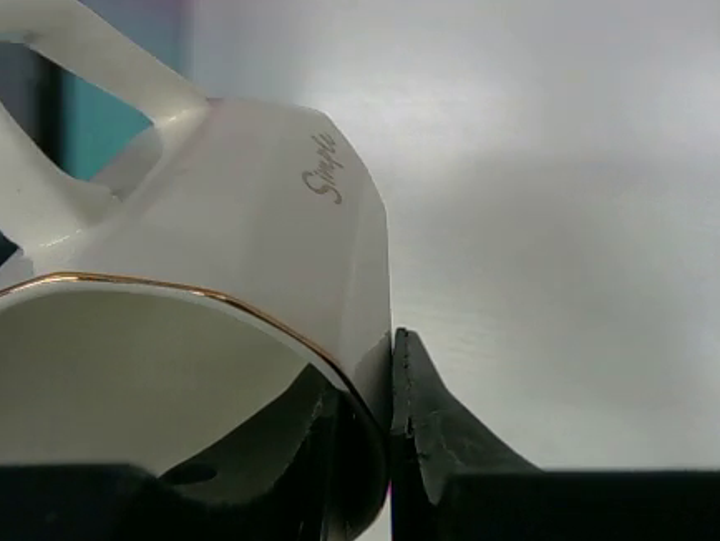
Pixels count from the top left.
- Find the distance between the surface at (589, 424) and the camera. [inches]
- 13.1 inches
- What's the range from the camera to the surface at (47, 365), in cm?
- 13.3 centimeters
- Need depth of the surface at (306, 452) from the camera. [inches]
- 3.3 inches
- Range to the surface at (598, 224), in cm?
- 31.2 centimeters
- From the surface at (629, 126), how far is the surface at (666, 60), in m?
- 0.033 meters
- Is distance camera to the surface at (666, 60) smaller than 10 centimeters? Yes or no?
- no
